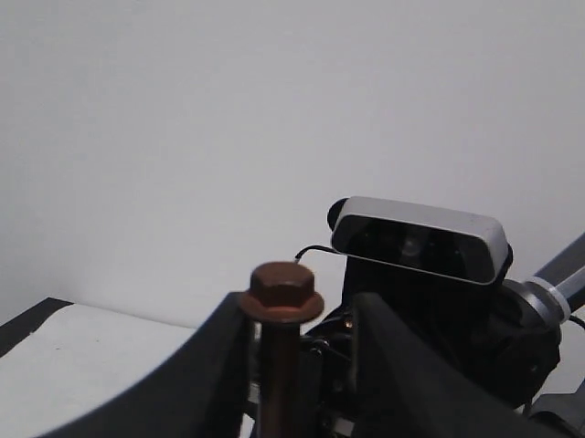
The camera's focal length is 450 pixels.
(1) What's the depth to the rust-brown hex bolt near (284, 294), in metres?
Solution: 0.105
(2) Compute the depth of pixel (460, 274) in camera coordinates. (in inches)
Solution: 7.9
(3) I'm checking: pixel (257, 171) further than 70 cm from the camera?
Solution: Nope
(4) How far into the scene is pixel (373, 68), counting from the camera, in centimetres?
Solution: 51.3
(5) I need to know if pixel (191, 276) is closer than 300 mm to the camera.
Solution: Nope
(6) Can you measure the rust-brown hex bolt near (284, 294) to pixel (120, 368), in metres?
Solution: 0.573
